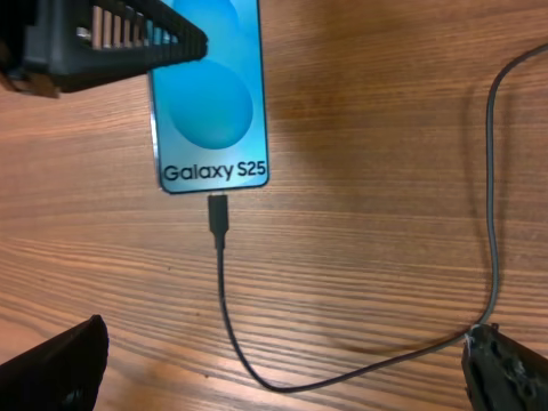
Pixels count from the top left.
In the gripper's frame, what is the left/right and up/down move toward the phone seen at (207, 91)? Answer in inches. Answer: 1.8 in left, then 1.6 in up
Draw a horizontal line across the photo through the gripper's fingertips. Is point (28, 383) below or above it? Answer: below
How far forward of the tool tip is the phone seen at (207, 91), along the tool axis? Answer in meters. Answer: 0.149 m
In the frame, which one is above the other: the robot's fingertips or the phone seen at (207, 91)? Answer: the phone seen at (207, 91)
